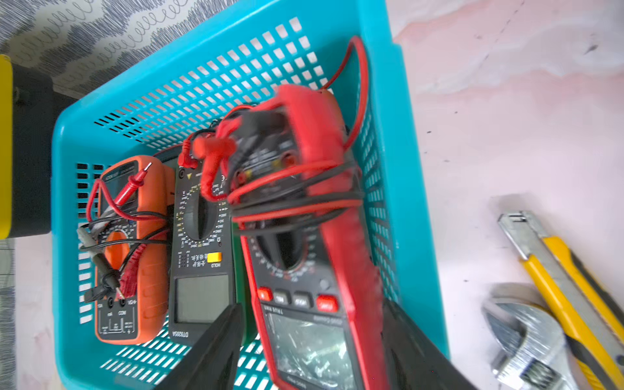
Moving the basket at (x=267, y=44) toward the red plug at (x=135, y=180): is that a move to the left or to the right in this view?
Left.
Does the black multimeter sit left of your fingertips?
Yes.
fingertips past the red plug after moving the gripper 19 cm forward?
Yes.
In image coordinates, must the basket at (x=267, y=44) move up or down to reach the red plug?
Down.
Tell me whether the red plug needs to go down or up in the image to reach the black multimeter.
Down.
